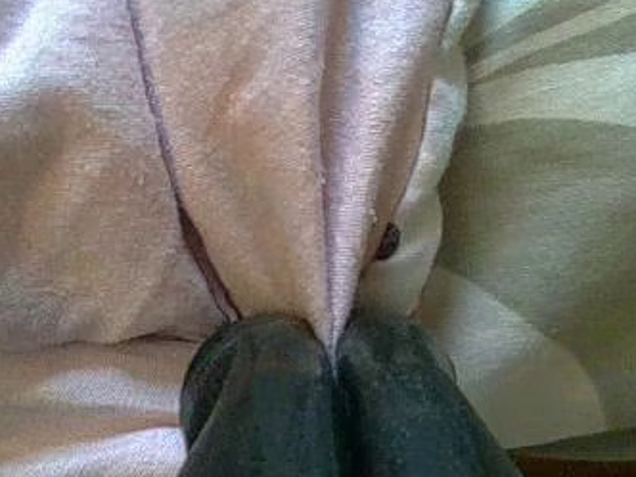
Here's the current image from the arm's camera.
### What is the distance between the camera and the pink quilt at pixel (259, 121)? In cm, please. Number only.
8.9

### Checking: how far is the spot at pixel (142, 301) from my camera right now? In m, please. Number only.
0.098

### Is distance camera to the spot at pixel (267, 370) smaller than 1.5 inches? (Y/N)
N

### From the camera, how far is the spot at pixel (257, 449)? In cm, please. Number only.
6.2

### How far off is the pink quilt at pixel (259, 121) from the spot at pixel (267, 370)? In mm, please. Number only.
30

